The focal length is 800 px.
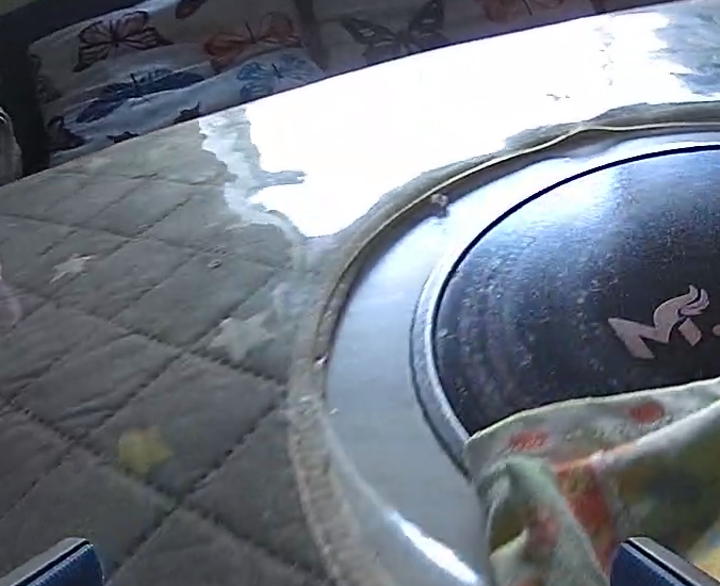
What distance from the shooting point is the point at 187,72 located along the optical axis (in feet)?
5.230

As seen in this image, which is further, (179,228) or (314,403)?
(179,228)

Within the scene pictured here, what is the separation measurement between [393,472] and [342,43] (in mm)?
1561

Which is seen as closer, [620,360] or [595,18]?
[620,360]

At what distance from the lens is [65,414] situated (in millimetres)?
269

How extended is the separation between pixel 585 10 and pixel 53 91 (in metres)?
1.186

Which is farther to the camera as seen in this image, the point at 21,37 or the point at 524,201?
the point at 21,37

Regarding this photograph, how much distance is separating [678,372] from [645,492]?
63 millimetres

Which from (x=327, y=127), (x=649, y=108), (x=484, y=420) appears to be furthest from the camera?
(x=327, y=127)

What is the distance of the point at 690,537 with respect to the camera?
0.509 ft

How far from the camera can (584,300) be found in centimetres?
25.8

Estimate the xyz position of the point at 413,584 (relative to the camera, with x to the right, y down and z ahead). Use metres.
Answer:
(0.013, 0.068, 0.176)

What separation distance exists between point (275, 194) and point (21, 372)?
150 mm

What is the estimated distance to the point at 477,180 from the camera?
0.348 metres

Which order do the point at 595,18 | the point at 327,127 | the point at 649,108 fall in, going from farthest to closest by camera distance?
the point at 595,18 > the point at 327,127 > the point at 649,108

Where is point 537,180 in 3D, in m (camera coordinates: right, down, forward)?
(0.076, -0.049, 0.336)

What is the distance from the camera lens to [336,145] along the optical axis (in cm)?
42.1

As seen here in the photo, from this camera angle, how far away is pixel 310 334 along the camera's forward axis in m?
0.274

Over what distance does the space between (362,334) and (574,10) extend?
158.3 centimetres

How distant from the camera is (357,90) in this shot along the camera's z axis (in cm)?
49.5

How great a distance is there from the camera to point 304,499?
207 mm

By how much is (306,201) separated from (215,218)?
4.7 centimetres

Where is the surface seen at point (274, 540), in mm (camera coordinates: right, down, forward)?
(-22, 64, 197)
